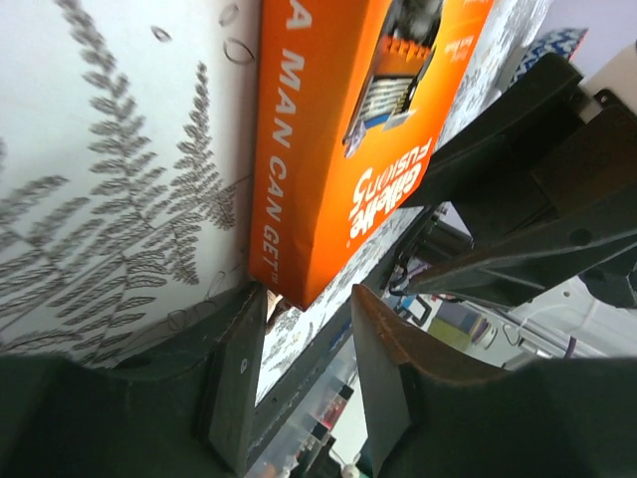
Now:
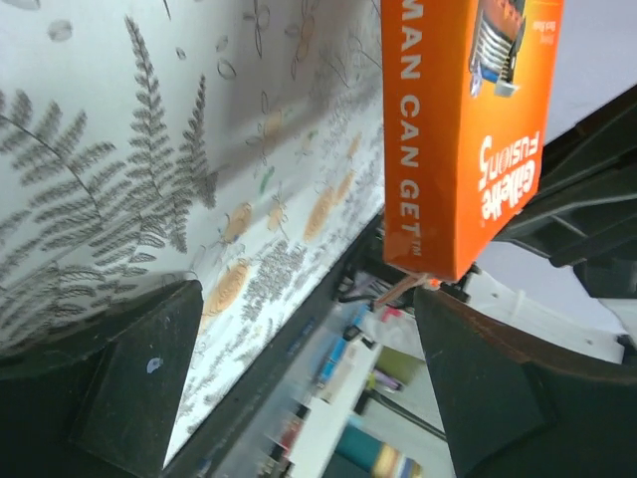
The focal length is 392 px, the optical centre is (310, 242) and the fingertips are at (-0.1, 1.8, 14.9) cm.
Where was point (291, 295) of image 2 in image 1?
[333, 295]
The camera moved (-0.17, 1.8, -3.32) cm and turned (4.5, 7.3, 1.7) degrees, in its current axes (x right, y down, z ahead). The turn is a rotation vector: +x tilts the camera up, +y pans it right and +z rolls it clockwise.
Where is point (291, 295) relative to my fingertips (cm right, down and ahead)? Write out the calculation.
Same point in image 1: (333, 295)
Lens distortion: small
With the camera's turn undone = (333, 295) rotated by (-4.5, -7.3, -1.7) degrees = (285, 327)
Disparity in y = 327 − 295 = 32 px
Pixels from centre = 327 − 242 = 85 px
Depth = (focal length × move down − pixels from centre × move ahead) ÷ disparity = (392 × 1.8 − 85 × (-3.32)) ÷ 32 = (705.6 − (-282.2)) ÷ 32 = 987.8 ÷ 32 = 30.9 cm
Right of the camera = (x − centre x) × depth ÷ focal length = (291 − 310) × 30.9 ÷ 392 = -1.5 cm
Down from the camera = (y − centre y) × depth ÷ focal length = (295 − 242) × 30.9 ÷ 392 = 4.2 cm
Offset = (right, down, depth) − fingertips = (-1.5, 4.2, 30.9) − (-0.1, 1.8, 14.9) = (-1.4, 2.4, 16.0) cm
Would closing now pinch that exact spot? no
